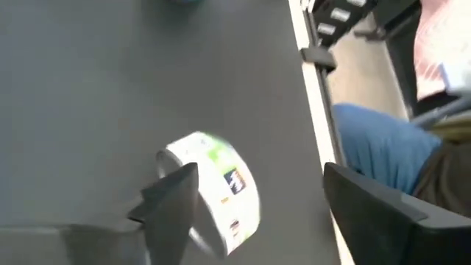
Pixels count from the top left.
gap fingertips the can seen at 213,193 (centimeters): 3.3
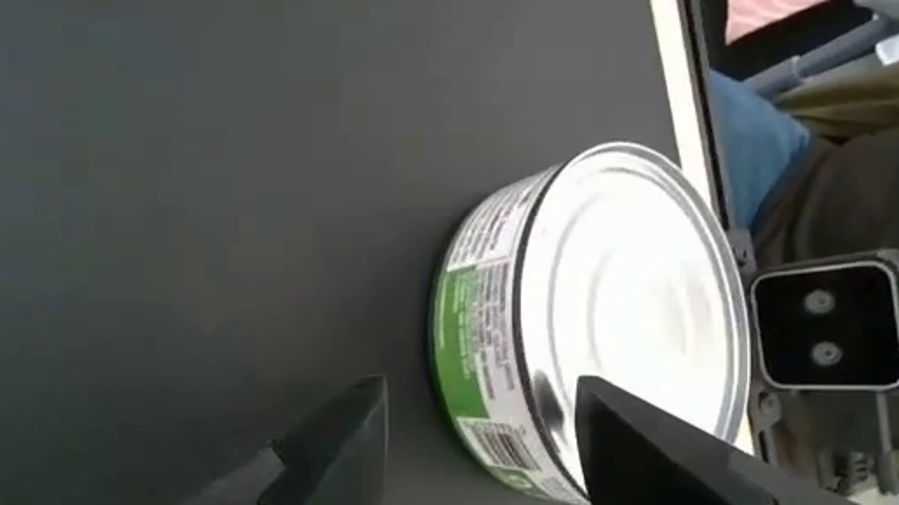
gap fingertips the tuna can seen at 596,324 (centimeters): 3.4
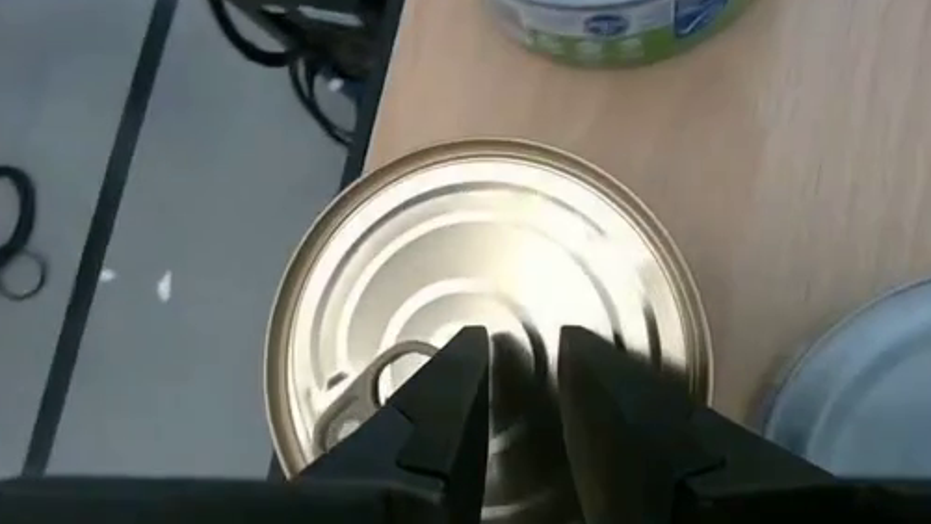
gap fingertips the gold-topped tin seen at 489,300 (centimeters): 1.3
